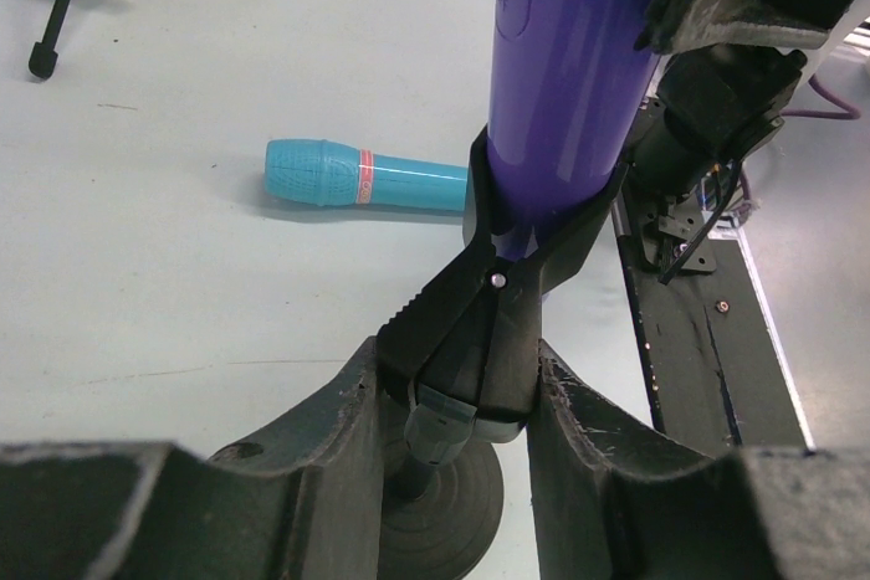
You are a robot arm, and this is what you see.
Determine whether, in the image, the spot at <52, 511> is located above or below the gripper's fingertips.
below

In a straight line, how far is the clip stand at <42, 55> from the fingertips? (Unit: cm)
41.0

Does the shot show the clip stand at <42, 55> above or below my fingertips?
above

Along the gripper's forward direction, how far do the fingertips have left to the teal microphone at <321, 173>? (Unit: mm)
203

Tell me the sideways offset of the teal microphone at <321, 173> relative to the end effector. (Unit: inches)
3.8 to the left

